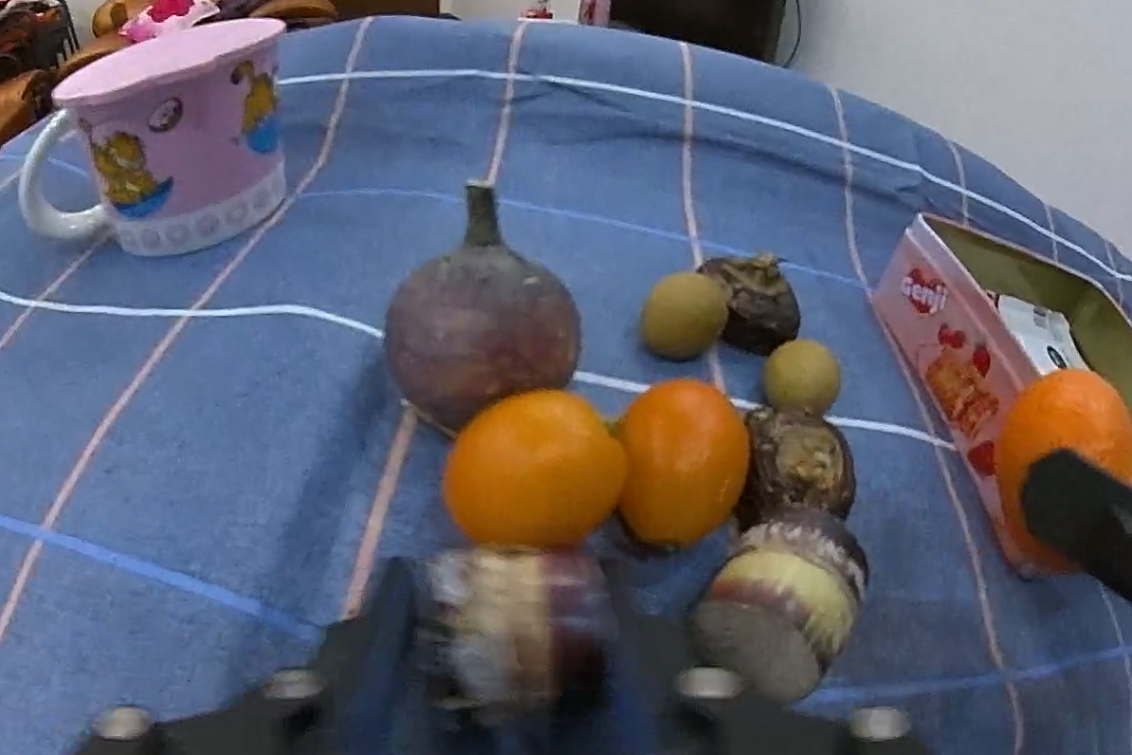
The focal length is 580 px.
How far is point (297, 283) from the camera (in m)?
0.19
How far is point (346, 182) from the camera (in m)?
0.24
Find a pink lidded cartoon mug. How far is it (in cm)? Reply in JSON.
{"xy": [185, 146], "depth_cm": 17.4}
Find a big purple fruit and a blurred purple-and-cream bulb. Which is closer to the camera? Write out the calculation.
Big purple fruit: pixel (480, 340), depth ≈ 12.8 cm
Blurred purple-and-cream bulb: pixel (517, 625), depth ≈ 9.3 cm
Depths: 9.3 < 12.8
Closer: blurred purple-and-cream bulb
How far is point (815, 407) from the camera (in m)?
0.16
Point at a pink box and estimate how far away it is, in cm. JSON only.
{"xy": [952, 359], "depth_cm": 17.0}
